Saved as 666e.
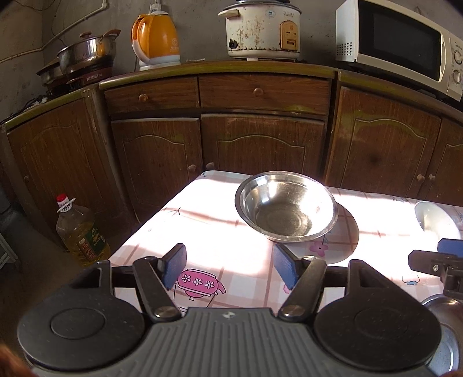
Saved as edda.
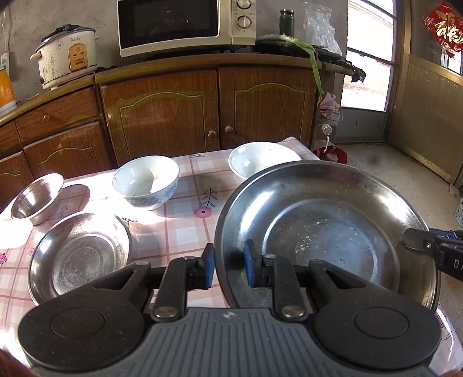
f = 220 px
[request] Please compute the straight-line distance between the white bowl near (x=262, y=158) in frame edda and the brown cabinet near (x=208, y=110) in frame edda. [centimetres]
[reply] 29.7 cm
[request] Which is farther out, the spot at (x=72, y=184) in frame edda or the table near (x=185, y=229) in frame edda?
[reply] the spot at (x=72, y=184) in frame edda
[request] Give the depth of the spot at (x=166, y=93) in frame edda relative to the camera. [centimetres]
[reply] 59.2 cm
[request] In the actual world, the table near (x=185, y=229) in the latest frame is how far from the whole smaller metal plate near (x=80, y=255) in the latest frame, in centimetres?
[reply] 19.9 cm
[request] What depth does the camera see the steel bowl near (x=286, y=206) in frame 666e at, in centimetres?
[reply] 38.3 cm
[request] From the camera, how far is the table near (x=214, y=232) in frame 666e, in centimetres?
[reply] 35.1 cm
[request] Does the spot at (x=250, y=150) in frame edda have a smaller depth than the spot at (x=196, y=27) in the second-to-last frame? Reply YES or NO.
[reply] YES
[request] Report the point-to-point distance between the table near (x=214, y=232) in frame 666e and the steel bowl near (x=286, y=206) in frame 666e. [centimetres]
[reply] 13.9 cm
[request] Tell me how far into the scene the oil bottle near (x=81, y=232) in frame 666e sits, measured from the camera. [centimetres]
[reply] 67.0 cm
